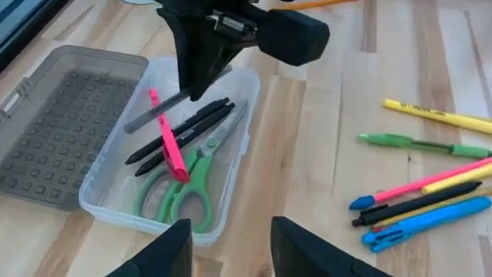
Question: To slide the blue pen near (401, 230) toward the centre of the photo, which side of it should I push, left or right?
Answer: right

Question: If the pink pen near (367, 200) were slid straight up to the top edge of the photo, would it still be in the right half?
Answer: yes

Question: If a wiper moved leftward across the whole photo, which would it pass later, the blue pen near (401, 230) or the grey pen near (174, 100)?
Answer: the grey pen

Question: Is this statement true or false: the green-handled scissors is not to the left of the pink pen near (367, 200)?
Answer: false

